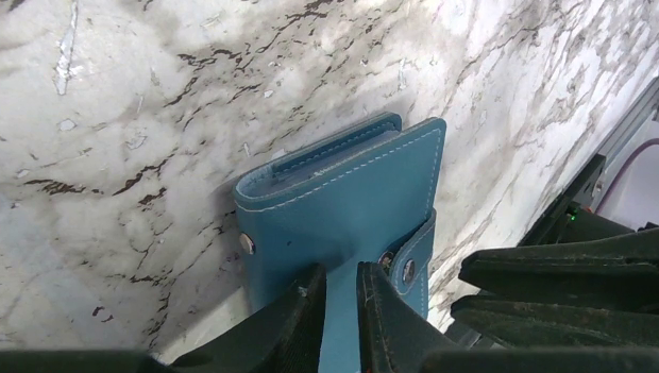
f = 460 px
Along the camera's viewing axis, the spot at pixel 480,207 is 0.276 m out.
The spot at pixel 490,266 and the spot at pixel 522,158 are 0.164 m apart.
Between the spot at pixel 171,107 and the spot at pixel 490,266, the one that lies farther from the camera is the spot at pixel 490,266.
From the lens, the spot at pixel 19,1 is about 0.082 m away.
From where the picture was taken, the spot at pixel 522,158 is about 0.295 m away.
